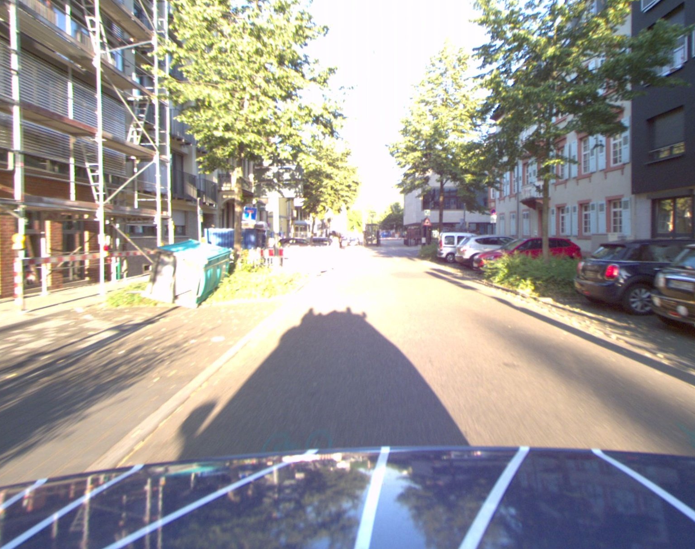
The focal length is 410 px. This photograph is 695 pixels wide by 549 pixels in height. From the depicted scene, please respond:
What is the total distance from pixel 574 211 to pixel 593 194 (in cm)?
197

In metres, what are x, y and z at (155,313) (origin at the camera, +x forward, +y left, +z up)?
(9.68, 4.18, -0.82)

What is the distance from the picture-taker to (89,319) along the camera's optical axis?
30.5ft

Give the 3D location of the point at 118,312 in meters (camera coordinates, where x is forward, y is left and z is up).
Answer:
(10.06, 5.16, -0.83)

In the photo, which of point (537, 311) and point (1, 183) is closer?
point (537, 311)

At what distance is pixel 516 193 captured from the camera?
1130 inches

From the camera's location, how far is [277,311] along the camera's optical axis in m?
9.62

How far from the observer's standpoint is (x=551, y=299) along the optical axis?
9846mm

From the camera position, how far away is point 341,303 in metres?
10.5

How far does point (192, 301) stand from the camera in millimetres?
9447

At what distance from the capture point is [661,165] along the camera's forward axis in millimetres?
13699

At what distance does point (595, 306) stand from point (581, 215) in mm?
13423

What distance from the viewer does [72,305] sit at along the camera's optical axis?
10.9 m

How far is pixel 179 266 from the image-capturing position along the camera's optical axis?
9312mm

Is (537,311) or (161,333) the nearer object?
(161,333)

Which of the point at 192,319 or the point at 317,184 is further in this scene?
the point at 317,184

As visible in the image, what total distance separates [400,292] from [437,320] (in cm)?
394

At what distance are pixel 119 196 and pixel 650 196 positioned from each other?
65.4 feet

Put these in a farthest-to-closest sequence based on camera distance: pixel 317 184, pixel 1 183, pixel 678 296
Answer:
pixel 317 184 > pixel 1 183 > pixel 678 296

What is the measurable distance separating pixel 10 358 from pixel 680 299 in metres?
9.71

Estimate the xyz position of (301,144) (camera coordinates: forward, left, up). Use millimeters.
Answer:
(9783, 1057, 3136)

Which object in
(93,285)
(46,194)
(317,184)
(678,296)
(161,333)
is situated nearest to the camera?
(678,296)

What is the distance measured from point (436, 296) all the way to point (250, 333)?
5566mm
